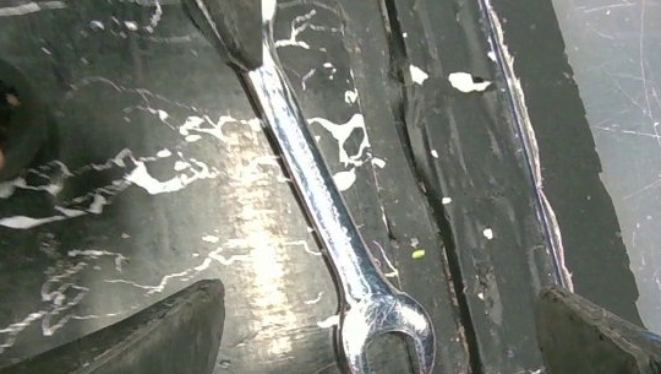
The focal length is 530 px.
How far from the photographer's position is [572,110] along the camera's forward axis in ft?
1.066

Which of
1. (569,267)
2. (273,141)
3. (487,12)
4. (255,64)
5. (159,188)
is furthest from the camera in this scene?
(487,12)

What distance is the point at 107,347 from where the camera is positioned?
9.8 cm

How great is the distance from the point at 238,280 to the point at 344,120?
0.318 ft

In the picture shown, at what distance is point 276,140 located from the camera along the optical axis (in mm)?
258

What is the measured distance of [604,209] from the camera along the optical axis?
30.9 centimetres

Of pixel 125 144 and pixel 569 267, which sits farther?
pixel 569 267

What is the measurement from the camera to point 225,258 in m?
0.235

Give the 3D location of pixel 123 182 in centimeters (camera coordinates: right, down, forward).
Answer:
(-8.6, -0.2, 23.3)

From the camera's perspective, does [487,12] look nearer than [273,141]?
No

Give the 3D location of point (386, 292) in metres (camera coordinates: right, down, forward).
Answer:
(0.026, 0.049, 0.244)

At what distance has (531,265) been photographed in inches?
11.20

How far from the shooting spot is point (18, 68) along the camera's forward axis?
235mm

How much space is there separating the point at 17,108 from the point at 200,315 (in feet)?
0.441

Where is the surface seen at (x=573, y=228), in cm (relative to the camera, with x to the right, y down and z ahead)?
(14.3, 2.4, 29.8)

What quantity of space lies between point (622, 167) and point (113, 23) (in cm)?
30.0

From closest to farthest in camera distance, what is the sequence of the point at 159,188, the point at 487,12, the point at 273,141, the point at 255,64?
the point at 255,64, the point at 159,188, the point at 273,141, the point at 487,12

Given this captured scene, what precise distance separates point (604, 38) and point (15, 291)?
37.0 centimetres

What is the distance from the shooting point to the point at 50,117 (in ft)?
0.763

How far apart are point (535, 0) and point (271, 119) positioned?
0.204 metres

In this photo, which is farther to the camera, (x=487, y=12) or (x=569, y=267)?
(x=487, y=12)

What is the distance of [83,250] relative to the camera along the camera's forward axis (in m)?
0.220

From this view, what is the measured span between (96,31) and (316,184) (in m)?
0.117
